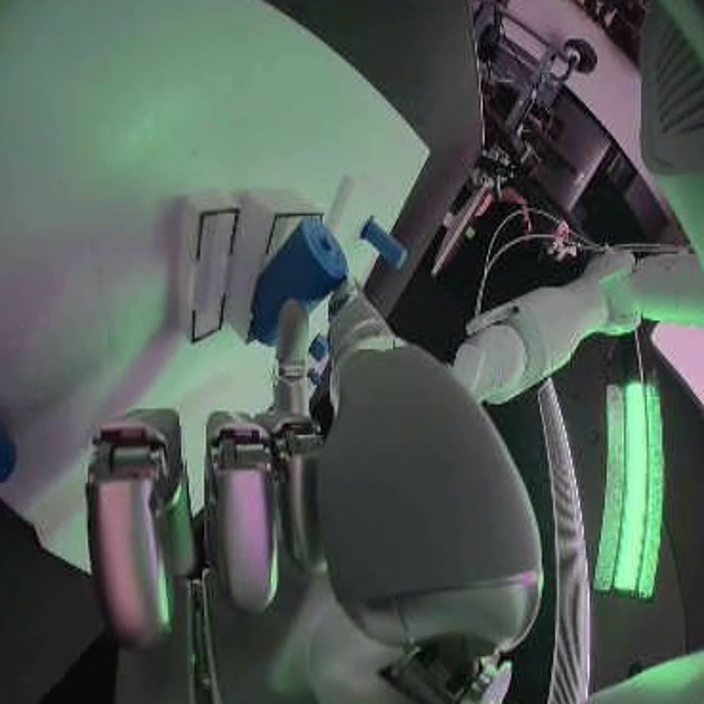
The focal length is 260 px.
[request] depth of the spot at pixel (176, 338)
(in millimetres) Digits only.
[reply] 114
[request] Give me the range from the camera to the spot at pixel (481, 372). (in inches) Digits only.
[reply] 12.4
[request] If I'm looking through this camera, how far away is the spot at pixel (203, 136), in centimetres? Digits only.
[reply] 7.3
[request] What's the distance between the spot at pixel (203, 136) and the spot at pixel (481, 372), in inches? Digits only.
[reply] 13.3
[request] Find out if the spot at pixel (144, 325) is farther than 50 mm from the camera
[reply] Yes
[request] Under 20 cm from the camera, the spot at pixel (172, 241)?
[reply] Yes
